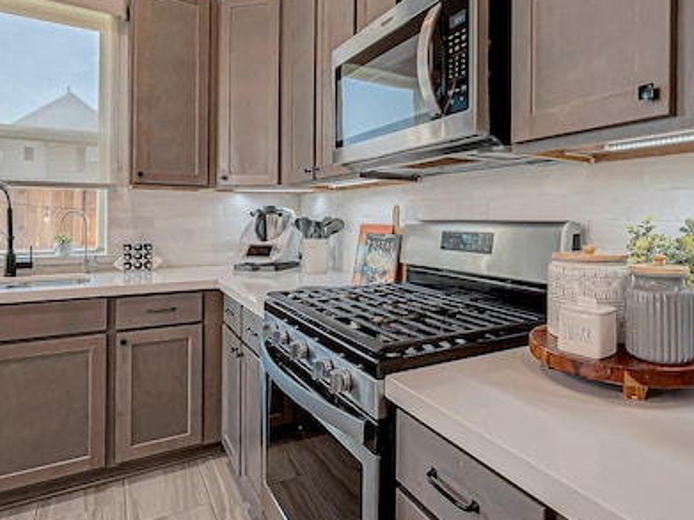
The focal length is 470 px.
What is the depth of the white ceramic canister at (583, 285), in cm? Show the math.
Opposite edges: (619, 253), (619, 343)
Real size ≈ 18.1 cm
Size in the image = 343 − 253 = 90 px
Distance = focal length × real size ÷ size in the image = 470 × 18.1 ÷ 90 = 94.5 cm
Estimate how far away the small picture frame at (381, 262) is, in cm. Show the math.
Opposite edges: (375, 223), (375, 282)
Real size ≈ 26.0 cm
Size in the image = 282 − 223 = 59 px
Distance = focal length × real size ÷ size in the image = 470 × 26.0 ÷ 59 = 207.1 cm
